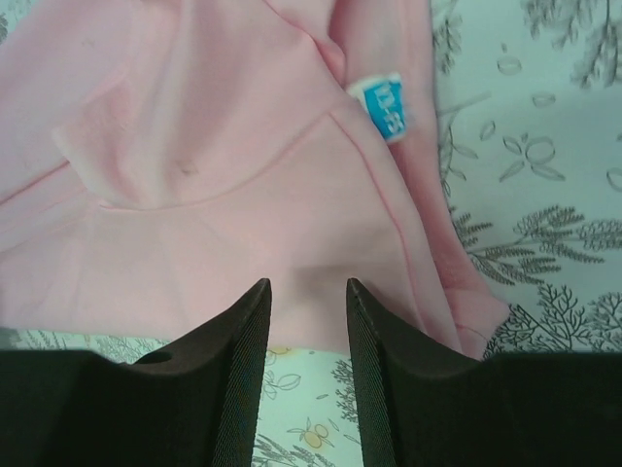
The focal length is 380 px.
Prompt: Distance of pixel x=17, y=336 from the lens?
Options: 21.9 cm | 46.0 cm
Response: 46.0 cm

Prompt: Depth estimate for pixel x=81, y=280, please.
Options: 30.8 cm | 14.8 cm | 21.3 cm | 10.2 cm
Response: 30.8 cm

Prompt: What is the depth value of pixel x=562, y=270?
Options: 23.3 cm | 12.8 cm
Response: 12.8 cm

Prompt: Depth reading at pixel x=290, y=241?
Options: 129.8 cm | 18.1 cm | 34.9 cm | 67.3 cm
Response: 18.1 cm

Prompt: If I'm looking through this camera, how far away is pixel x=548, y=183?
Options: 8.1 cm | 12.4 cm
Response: 12.4 cm

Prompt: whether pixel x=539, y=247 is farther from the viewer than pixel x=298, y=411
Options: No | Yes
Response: No

